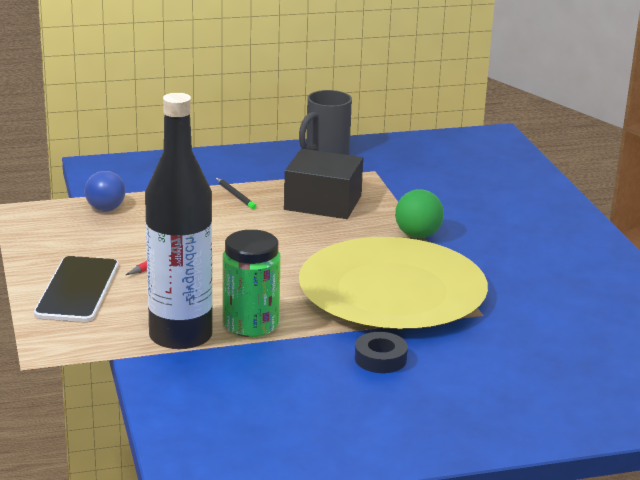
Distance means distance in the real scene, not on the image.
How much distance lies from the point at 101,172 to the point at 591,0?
304.7cm

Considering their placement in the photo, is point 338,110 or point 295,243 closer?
point 295,243

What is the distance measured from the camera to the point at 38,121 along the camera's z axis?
15.028 ft

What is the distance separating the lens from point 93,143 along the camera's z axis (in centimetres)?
227.4

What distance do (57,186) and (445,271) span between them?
78.1 cm

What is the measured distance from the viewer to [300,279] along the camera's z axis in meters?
1.756

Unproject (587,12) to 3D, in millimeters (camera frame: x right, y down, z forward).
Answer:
(899, -765, 4661)

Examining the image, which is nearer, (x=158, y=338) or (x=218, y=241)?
(x=158, y=338)

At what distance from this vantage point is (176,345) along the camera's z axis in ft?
5.340

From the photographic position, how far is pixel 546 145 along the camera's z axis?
453.7 centimetres

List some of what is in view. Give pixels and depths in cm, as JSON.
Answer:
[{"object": "ball", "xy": [419, 213], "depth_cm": 186.4}]

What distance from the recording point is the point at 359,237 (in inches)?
74.88

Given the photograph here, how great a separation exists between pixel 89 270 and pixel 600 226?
71.6 centimetres

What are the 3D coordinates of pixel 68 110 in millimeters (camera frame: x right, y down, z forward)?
(-406, -209, 2237)

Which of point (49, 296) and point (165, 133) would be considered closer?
point (165, 133)

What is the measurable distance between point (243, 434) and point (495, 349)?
346 millimetres

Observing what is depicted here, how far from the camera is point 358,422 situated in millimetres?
1509

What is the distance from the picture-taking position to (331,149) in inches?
83.21
